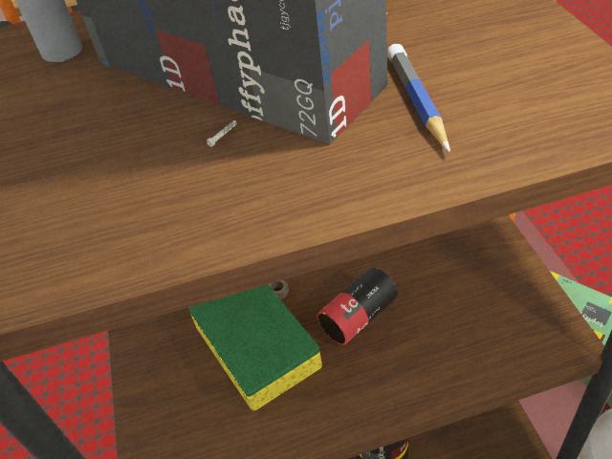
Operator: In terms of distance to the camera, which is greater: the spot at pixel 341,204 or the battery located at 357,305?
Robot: Comparing the spot at pixel 341,204 with the battery located at 357,305, the object at greater depth is the battery located at 357,305.
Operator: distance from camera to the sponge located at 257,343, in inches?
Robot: Looking through the camera, the sponge located at 257,343 is about 18.8 in away.
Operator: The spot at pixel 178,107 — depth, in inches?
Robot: The spot at pixel 178,107 sits 14.8 in from the camera.
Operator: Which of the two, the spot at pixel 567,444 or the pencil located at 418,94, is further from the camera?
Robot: In this photo, of the spot at pixel 567,444 and the pencil located at 418,94, the more distant one is the spot at pixel 567,444.
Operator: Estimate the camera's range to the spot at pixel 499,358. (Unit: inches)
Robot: The spot at pixel 499,358 is at a depth of 18.8 in.
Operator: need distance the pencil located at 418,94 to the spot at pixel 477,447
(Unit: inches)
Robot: The straight-line distance between the pencil located at 418,94 and the spot at pixel 477,447 is 17.6 in.
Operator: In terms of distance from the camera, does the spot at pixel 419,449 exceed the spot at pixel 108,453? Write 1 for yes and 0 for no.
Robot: 0
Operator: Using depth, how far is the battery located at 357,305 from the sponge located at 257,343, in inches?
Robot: The 3D distance between the battery located at 357,305 and the sponge located at 257,343 comes to 3.2 in.
